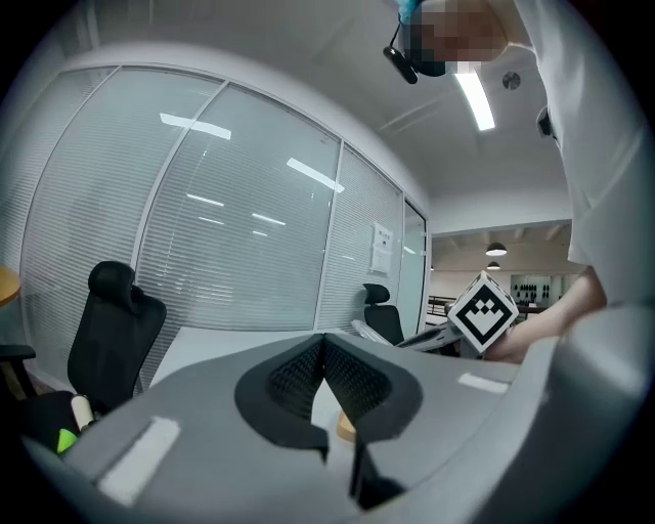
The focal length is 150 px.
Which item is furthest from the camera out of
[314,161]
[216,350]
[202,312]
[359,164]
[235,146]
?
[359,164]

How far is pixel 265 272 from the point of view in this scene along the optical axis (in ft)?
2.807

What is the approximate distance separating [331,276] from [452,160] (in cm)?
329.2

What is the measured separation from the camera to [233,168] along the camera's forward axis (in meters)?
0.741

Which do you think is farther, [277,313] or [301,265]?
[301,265]

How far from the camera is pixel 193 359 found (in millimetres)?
379

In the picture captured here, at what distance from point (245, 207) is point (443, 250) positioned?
6718 millimetres

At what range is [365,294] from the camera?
1352mm

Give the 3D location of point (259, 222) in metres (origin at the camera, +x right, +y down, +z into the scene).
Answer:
(-0.380, -0.220, 0.839)

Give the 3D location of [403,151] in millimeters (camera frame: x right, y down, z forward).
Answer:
(1284, -1784, 2065)

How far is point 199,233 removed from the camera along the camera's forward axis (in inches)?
25.62

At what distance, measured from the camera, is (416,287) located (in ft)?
6.972

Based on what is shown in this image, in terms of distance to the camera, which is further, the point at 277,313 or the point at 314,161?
the point at 314,161

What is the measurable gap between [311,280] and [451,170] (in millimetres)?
3435

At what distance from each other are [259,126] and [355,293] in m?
1.464

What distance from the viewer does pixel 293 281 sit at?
954 mm

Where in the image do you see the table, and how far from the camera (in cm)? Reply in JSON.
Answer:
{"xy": [226, 343], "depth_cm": 56.9}

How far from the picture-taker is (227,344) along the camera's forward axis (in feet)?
1.844
